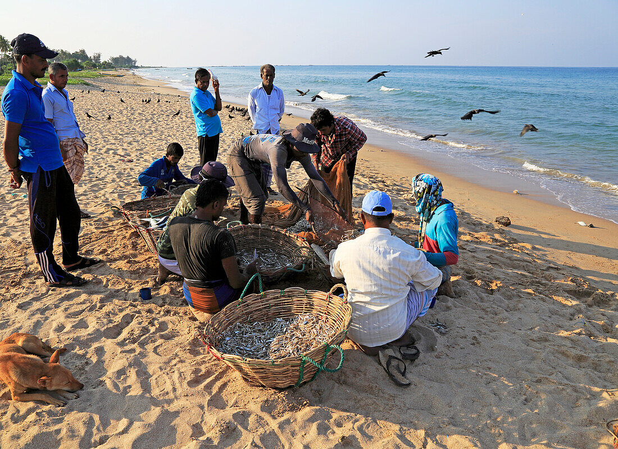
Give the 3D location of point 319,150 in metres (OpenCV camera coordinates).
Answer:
(0.10, -0.74, 3.81)

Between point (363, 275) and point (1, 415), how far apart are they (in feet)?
7.91

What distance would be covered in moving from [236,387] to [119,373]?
851 mm

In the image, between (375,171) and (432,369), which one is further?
(375,171)

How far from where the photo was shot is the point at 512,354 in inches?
118

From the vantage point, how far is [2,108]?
10.4ft

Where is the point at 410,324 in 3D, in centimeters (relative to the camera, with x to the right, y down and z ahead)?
(85, 84, 318)

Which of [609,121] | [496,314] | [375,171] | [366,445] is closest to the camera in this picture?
[366,445]

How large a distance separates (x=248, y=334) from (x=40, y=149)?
247 centimetres

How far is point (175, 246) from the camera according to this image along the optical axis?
2994 mm

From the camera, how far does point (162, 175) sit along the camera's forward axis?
5031 millimetres

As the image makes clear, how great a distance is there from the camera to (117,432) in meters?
2.27

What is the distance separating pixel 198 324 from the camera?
328cm

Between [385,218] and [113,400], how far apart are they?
2153 millimetres

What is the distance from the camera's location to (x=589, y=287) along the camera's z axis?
4102 mm

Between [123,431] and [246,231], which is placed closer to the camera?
[123,431]

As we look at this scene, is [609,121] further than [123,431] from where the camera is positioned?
Yes

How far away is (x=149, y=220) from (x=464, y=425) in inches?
140

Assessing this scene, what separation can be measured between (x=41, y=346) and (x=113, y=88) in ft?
101

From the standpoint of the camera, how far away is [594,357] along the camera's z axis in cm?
296

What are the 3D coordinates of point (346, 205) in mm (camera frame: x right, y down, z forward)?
(476, -243, 4785)

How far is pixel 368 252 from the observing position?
8.52ft

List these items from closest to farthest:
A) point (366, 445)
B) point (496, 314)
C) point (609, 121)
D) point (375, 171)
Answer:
point (366, 445) → point (496, 314) → point (375, 171) → point (609, 121)
